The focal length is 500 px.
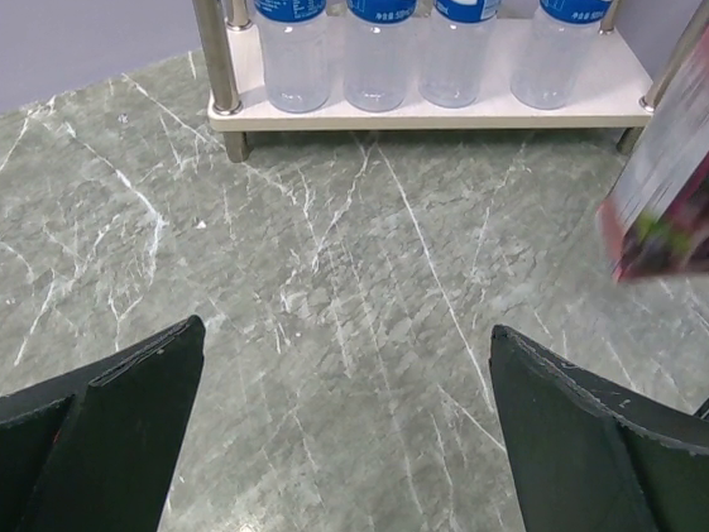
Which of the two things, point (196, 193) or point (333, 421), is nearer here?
point (333, 421)

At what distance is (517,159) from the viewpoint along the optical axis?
0.573 meters

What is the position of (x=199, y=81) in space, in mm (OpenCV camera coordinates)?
(-198, -235, 637)

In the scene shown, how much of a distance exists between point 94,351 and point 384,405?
247 mm

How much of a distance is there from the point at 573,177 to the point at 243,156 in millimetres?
373

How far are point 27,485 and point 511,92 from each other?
1.852 feet

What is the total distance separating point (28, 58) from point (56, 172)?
15.3cm

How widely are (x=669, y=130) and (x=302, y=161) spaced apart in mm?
385

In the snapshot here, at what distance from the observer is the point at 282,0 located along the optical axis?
0.416 m

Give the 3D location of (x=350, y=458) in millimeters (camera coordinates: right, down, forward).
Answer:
(-3, 146, 372)

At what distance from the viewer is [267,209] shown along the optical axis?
1.688 feet

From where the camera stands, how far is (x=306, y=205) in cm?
52.0

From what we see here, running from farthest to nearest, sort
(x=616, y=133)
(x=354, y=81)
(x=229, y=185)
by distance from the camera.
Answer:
1. (x=616, y=133)
2. (x=229, y=185)
3. (x=354, y=81)

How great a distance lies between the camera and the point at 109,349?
1.369 feet

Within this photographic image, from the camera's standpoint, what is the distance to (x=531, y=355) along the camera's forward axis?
0.114 meters

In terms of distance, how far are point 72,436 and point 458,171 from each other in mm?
520

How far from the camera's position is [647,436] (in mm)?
68

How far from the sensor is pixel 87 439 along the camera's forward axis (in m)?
0.089

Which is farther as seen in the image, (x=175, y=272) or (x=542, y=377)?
(x=175, y=272)

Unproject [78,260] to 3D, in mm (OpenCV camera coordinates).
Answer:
(-259, -5, 469)

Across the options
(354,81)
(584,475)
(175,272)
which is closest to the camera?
(584,475)

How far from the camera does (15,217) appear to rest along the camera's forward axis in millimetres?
497

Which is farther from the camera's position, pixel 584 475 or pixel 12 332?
pixel 12 332
